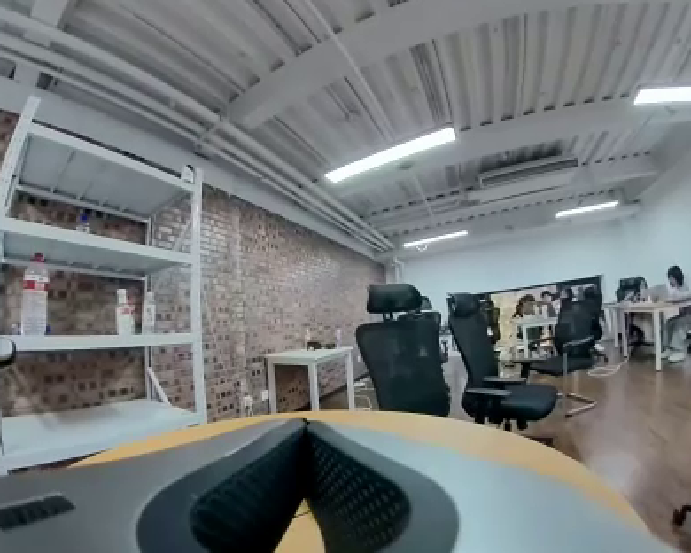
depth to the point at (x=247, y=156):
6.8 feet
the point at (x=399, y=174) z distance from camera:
10.1 feet
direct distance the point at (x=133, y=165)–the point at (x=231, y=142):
3.8 feet
